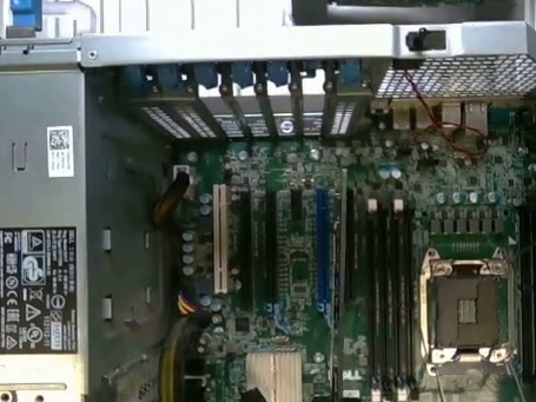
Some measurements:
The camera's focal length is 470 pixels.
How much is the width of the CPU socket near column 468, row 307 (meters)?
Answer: About 0.076 m.
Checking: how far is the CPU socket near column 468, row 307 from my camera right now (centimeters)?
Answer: About 37.7 cm.
